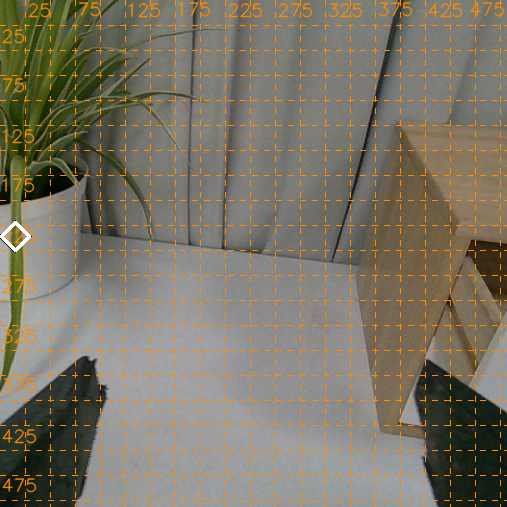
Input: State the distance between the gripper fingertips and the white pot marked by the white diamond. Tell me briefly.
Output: I'd put it at 366mm.
